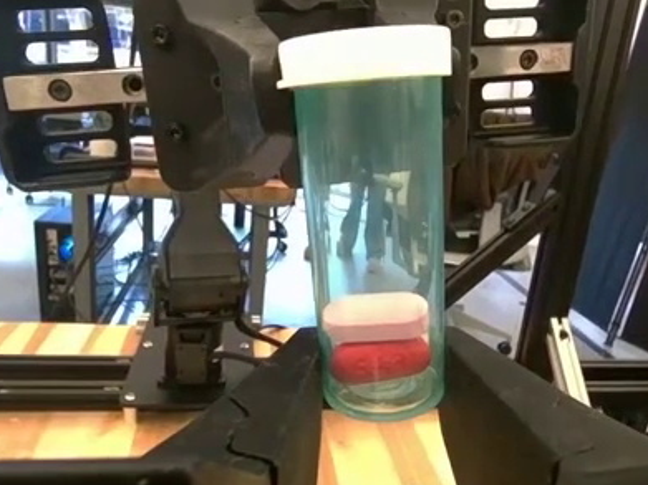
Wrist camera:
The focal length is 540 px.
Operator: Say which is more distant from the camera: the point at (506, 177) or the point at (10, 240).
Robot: the point at (10, 240)
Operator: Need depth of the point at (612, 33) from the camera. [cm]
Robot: 48.4 centimeters
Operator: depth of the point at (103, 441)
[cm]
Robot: 46.5 centimeters
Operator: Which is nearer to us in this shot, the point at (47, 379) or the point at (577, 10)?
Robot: the point at (577, 10)
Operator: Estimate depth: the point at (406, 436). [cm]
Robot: 51.4 centimeters
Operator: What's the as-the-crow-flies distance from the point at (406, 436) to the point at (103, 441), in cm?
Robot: 27.9 centimeters
